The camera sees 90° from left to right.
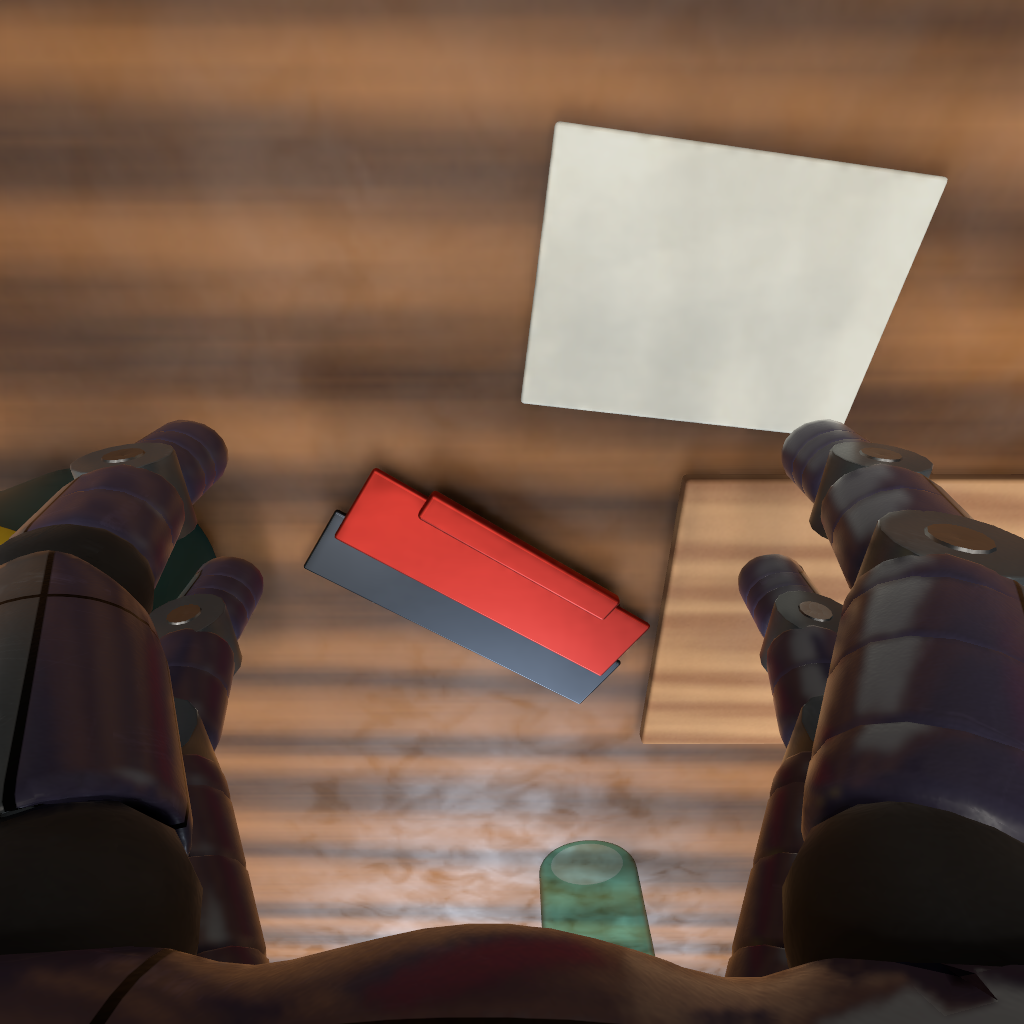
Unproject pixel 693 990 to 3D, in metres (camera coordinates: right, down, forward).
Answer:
(0.011, 0.029, 0.030)

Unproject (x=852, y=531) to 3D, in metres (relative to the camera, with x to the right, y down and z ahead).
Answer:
(0.063, 0.004, 0.095)

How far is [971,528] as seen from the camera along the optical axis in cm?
8.2

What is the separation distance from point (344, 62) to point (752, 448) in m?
0.19

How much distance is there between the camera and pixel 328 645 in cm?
25.8

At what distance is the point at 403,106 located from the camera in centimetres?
15.8

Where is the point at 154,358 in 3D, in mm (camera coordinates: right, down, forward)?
(-136, -58, 193)

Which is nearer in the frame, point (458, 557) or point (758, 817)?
point (458, 557)

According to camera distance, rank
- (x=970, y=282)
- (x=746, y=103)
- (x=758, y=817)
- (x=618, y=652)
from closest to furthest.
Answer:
1. (x=746, y=103)
2. (x=970, y=282)
3. (x=618, y=652)
4. (x=758, y=817)

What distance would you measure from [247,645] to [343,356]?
15.9 cm

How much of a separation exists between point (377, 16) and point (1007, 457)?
28.3 centimetres

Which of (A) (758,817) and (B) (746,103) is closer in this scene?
(B) (746,103)

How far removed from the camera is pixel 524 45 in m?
0.15

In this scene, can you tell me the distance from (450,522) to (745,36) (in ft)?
0.61

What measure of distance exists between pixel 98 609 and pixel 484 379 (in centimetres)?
15.3

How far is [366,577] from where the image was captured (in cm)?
23.5

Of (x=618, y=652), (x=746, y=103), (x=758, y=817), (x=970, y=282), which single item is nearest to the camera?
(x=746, y=103)

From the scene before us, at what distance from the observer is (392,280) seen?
0.594 ft

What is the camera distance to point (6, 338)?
18.9 cm

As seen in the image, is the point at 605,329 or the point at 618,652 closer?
the point at 605,329

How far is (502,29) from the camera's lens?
15.0cm

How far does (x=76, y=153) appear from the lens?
6.44 inches

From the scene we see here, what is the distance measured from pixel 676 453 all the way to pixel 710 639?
0.10m
